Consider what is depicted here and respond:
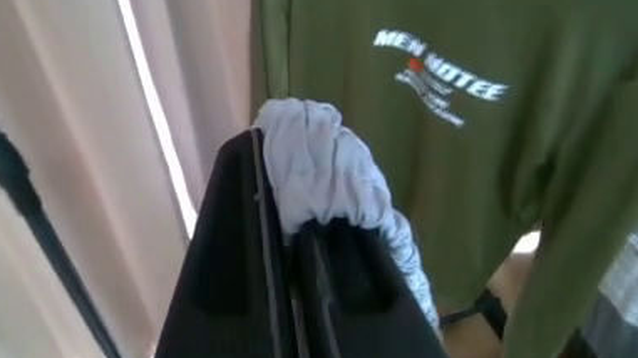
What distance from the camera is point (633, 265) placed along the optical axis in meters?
0.872

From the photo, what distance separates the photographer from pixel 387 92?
1.806ft

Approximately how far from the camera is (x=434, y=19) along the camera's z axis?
1.557ft

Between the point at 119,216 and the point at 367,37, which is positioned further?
the point at 119,216

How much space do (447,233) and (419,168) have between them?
123 millimetres

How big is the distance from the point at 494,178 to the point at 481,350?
2.346 ft

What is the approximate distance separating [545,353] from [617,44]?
1.629ft

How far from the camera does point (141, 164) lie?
671 mm

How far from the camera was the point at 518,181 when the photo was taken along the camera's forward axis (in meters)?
0.642

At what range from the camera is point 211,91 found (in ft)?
2.128

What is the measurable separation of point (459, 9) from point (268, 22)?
175mm

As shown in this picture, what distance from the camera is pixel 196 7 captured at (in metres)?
0.568

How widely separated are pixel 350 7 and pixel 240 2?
5.52 inches

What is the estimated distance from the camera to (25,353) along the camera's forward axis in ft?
3.064

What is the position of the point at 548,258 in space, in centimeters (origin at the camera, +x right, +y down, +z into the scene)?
(25.9, 9.2, 68.2)

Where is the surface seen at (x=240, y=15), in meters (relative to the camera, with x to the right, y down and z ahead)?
(-0.087, -0.176, 0.582)

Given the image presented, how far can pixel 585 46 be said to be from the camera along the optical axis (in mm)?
438

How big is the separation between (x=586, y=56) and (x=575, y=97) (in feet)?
0.143

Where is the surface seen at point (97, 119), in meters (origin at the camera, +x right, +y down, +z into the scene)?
(-0.257, -0.069, 0.601)
